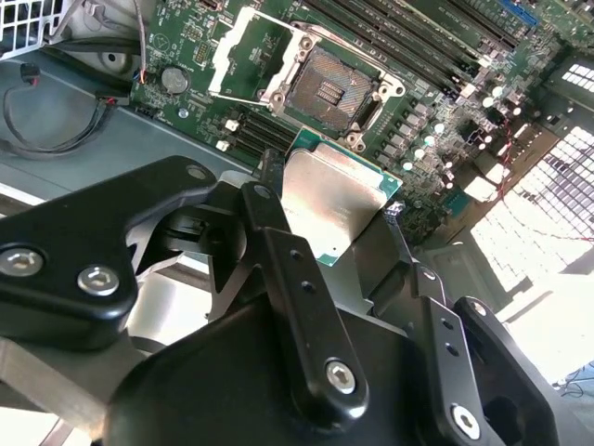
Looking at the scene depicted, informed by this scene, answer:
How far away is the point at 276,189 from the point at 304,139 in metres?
0.026

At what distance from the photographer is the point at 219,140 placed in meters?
0.304

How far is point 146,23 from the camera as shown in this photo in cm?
28.2

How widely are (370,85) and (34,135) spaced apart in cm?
23.7

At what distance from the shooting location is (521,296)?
24.0cm

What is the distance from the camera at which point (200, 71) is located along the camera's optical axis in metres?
0.288

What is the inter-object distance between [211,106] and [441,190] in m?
0.221

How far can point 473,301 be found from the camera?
11.7cm

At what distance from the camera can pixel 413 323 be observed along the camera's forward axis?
97 mm

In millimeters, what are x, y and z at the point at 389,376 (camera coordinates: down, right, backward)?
(33, 20, -77)

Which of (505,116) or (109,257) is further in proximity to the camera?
(505,116)

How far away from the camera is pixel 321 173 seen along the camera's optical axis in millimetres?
140

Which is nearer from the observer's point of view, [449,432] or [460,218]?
[449,432]

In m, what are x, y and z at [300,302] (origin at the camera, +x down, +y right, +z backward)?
(0.016, 0.001, -0.073)

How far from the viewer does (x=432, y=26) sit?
264 mm

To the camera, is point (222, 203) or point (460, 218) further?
point (460, 218)

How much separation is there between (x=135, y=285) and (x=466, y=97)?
295 millimetres

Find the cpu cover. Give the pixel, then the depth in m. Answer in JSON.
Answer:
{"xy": [253, 48], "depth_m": 0.278}
